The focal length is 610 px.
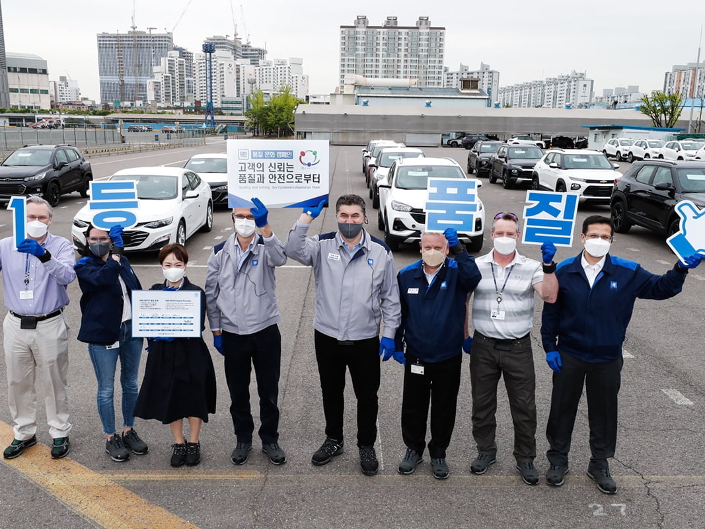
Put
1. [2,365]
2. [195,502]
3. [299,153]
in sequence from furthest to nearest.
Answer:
[2,365]
[299,153]
[195,502]

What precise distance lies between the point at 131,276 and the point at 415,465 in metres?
2.52

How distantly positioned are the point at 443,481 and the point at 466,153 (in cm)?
5353

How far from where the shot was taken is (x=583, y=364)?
4261 mm

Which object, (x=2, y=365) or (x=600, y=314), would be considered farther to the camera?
(x=2, y=365)

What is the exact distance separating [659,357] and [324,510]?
4709 millimetres

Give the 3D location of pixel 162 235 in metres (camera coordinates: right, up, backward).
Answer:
(-3.58, 0.54, -11.50)

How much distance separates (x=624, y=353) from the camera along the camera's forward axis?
701cm

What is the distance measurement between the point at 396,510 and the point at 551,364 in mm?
1451

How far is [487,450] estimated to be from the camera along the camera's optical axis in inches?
178

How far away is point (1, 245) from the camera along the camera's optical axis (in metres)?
4.57

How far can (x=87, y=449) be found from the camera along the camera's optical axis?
4.77 m

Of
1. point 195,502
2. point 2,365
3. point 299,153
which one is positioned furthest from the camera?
point 2,365

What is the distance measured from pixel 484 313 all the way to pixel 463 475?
1.20m

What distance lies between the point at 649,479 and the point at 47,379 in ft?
14.6

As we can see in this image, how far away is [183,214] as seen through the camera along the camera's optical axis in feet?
40.4

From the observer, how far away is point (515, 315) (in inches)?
169

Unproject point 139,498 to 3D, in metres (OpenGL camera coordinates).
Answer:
(-1.43, -1.58, -4.12)

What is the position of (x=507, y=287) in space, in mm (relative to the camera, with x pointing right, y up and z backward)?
(1084, -164, -4301)

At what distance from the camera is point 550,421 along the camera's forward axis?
449 cm

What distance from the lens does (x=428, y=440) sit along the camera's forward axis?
498 cm

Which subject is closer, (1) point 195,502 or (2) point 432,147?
(1) point 195,502
